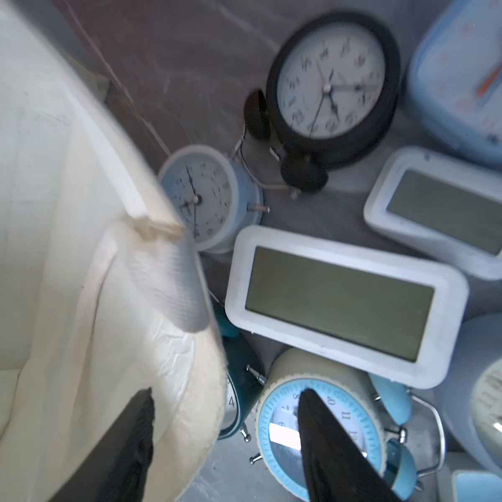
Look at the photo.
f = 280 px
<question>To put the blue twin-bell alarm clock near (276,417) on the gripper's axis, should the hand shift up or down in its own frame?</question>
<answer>down</answer>
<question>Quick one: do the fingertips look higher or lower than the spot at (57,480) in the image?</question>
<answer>higher</answer>
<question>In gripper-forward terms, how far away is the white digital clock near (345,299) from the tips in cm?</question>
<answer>8</answer>
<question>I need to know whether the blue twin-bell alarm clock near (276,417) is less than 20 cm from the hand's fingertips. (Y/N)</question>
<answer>Y</answer>
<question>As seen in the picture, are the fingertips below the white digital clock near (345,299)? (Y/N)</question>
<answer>Y</answer>
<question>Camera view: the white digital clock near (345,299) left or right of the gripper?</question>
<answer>right</answer>
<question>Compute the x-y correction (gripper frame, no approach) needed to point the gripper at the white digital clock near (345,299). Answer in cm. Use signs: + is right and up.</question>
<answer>(8, -2)</answer>
